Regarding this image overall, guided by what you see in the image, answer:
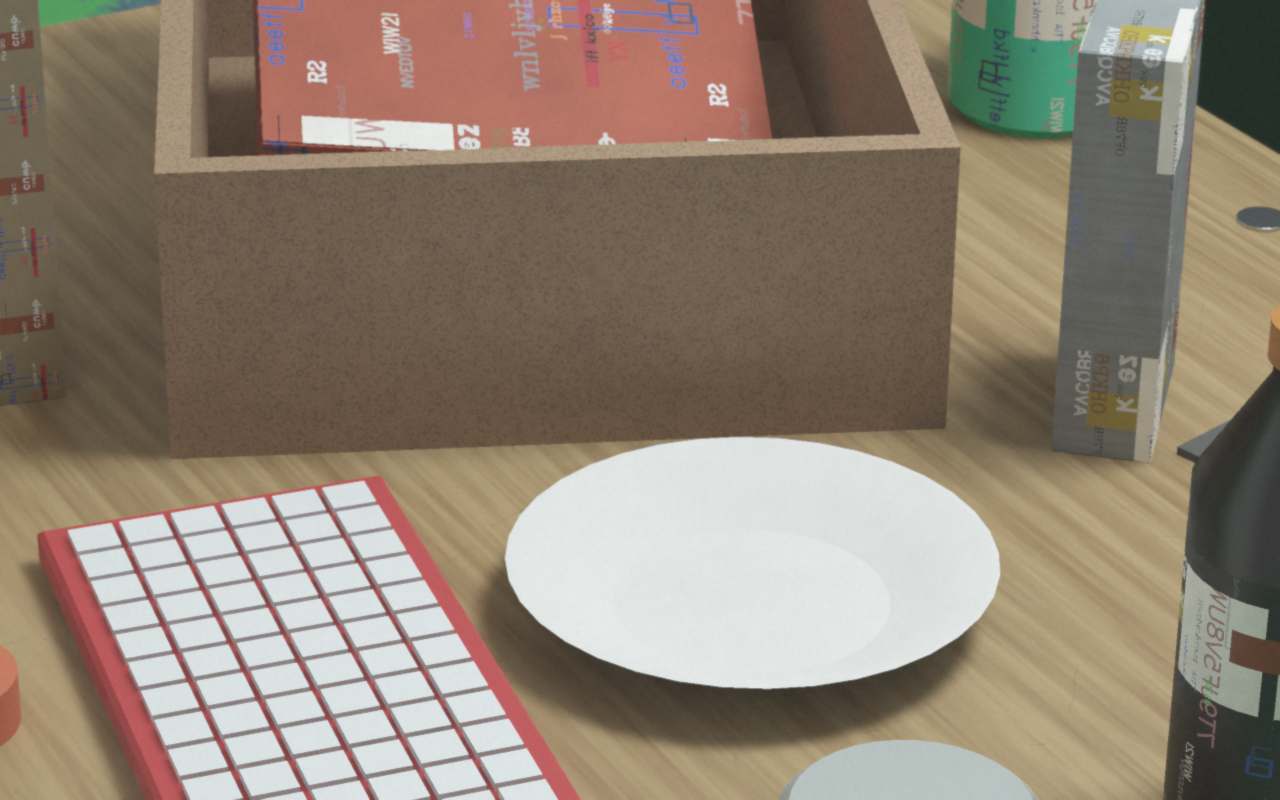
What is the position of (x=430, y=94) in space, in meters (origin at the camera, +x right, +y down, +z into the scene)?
(-0.090, -0.131, 1.616)

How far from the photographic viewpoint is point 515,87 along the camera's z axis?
1.628 m

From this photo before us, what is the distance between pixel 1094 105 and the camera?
138.0 cm

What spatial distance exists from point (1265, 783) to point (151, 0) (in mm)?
3285

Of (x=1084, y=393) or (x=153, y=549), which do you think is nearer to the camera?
(x=153, y=549)

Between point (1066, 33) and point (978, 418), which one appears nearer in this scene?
point (978, 418)

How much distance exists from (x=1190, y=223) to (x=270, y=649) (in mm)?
529

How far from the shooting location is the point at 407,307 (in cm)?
141.9

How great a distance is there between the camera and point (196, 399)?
4.687 ft

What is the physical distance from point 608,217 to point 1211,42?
29.73 inches

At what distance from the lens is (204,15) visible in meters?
1.720

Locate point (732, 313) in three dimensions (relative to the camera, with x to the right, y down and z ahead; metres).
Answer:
(0.035, -0.033, 1.434)

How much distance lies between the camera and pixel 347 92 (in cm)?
160.9

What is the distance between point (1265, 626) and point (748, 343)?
0.338 m

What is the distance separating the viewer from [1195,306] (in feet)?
5.125

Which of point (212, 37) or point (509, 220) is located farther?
point (212, 37)

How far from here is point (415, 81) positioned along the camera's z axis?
162.0 cm
